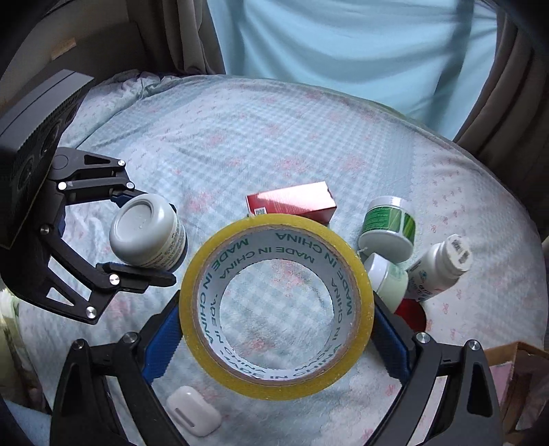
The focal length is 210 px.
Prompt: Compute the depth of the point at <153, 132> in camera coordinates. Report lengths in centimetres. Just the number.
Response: 41.5

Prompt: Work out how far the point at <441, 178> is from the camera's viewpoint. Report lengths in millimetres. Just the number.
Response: 321

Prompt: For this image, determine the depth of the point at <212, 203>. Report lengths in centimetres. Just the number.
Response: 29.1

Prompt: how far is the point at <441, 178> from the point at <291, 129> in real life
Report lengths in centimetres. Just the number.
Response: 32.9

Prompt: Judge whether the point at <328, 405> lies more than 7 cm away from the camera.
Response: yes

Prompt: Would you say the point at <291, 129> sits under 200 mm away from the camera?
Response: no

